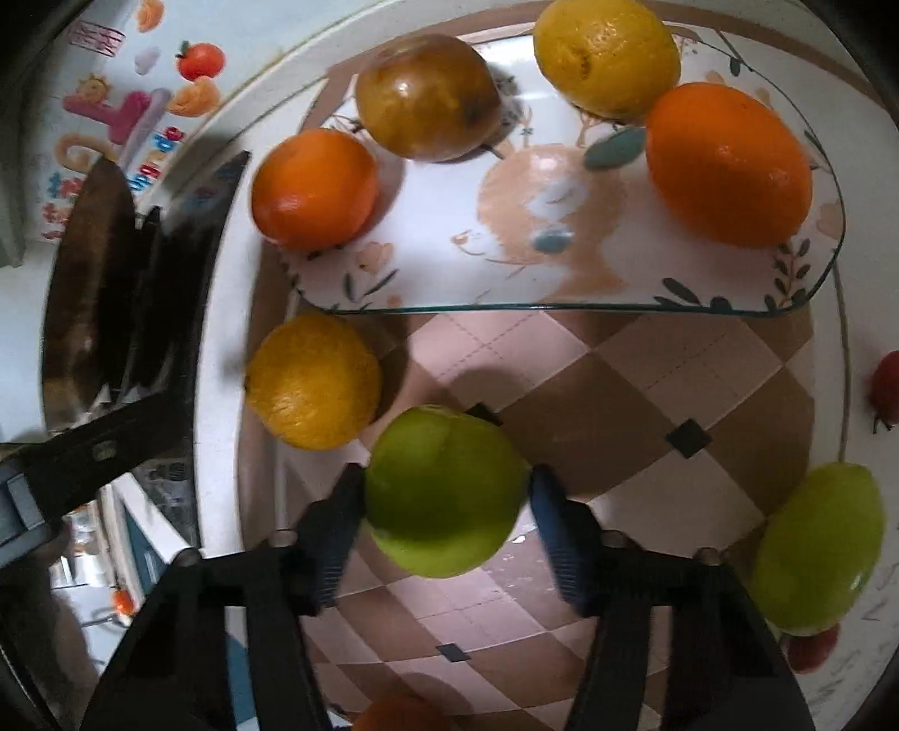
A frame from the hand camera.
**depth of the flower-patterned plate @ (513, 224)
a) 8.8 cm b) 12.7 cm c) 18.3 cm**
b) 12.7 cm

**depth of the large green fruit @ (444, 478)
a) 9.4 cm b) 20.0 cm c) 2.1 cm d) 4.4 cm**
a) 9.4 cm

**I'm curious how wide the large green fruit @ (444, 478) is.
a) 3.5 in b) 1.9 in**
b) 1.9 in

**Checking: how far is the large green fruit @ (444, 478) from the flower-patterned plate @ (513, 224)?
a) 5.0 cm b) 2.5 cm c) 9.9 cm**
c) 9.9 cm

